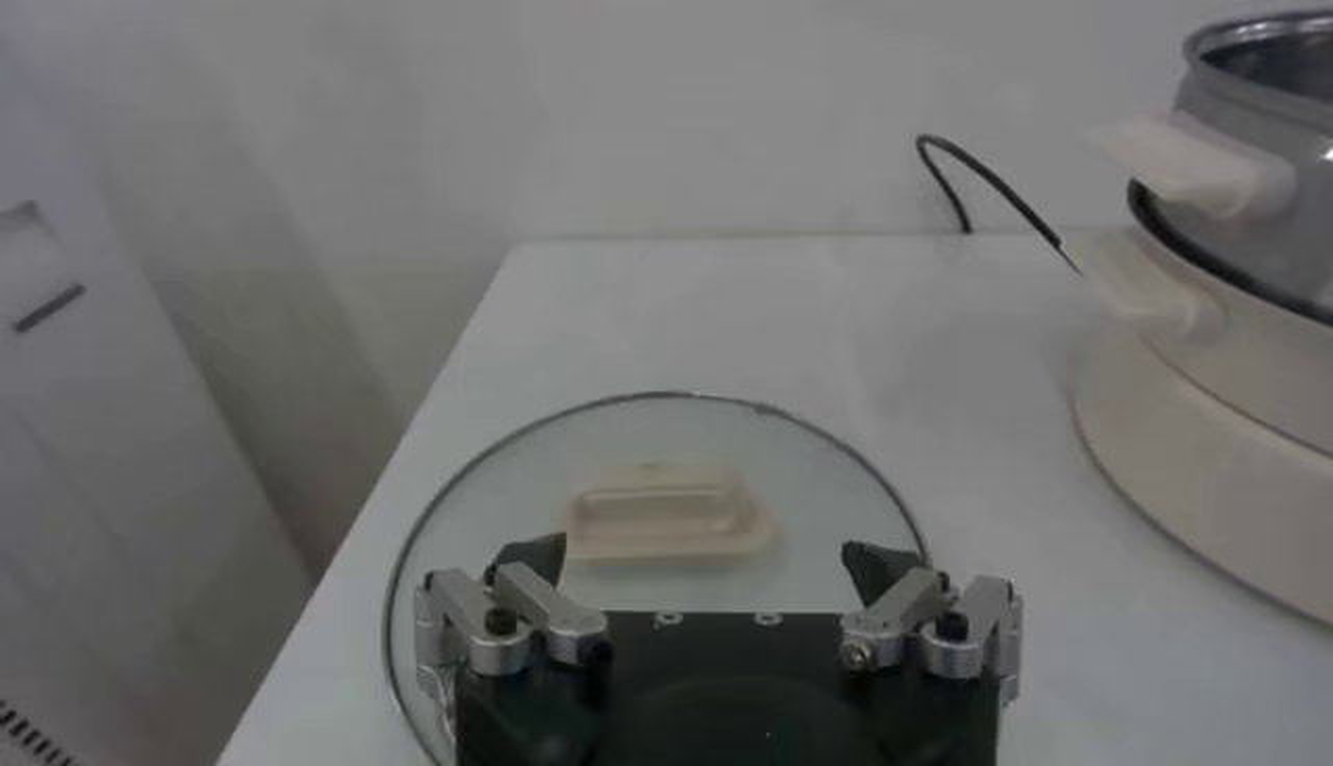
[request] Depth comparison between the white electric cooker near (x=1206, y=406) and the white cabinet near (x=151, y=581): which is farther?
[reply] the white cabinet
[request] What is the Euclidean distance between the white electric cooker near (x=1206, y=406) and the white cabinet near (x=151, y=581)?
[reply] 77.4 cm
